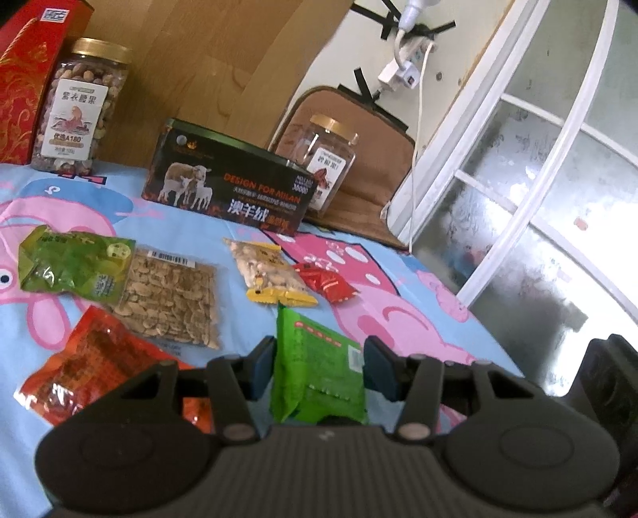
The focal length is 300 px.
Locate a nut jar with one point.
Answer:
(80, 108)

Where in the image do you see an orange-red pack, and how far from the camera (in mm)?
(92, 363), 99 mm

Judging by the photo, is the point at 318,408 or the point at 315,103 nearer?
the point at 318,408

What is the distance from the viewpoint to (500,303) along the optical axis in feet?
1.883

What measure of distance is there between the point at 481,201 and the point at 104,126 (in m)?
0.763

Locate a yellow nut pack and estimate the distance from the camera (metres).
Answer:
[271, 275], 0.238 metres

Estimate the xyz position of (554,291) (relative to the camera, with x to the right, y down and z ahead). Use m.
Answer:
(0.476, 0.038, 0.483)

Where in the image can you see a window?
(538, 179)

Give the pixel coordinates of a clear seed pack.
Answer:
(172, 299)

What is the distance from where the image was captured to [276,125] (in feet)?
1.591

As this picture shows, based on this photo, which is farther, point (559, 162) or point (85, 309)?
point (559, 162)

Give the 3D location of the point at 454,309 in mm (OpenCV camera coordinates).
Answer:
(229, 63, 492)

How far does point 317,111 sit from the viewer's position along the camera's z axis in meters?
0.488

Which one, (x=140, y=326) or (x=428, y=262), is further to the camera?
(x=428, y=262)

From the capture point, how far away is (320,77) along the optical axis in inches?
18.05

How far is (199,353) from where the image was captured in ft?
0.503

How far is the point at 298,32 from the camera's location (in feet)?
1.228

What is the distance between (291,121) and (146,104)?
0.842 ft

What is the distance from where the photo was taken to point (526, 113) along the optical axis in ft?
1.805

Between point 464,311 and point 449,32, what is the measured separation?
26.09 inches

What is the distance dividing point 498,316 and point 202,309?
2.007 feet

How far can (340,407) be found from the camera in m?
0.141

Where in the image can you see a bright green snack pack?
(319, 371)
